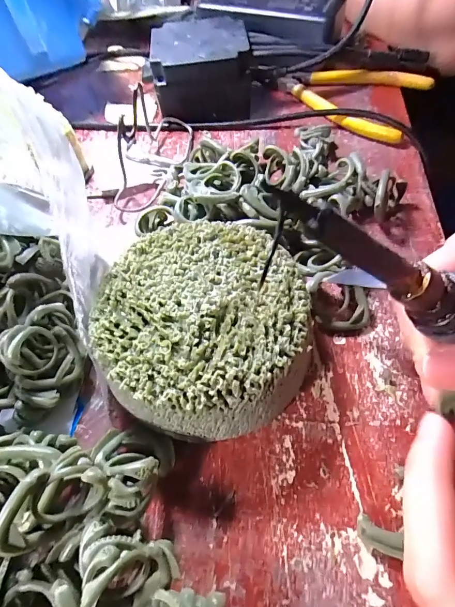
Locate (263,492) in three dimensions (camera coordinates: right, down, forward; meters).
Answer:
(0.016, 0.084, 0.155)

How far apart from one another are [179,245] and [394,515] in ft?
0.504

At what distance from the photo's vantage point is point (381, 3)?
291 millimetres

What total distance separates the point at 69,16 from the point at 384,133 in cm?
25.9

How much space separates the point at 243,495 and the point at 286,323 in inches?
3.10

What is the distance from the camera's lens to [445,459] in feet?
0.360

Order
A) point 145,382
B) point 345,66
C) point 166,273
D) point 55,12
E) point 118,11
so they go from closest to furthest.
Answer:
point 145,382
point 166,273
point 55,12
point 345,66
point 118,11

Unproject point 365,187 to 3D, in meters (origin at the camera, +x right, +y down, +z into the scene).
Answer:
(0.088, -0.074, 0.222)

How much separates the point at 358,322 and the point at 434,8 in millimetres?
308

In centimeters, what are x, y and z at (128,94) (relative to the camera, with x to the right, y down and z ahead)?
(-9.6, -20.4, 33.9)

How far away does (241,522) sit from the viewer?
14.9cm

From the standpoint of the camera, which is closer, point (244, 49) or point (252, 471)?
point (252, 471)

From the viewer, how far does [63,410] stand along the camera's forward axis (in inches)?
7.01

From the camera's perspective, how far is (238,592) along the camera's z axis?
0.449ft

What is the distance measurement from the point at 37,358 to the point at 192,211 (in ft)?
0.374

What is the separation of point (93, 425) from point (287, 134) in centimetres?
26.0

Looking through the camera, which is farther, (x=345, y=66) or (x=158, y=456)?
(x=345, y=66)

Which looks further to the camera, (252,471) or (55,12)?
(55,12)

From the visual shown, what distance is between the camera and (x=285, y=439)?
6.52 inches

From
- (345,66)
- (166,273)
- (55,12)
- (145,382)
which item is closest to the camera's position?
(145,382)

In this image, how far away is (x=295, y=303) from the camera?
160 mm

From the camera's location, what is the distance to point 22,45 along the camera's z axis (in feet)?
0.867

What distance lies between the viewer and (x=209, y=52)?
267 mm
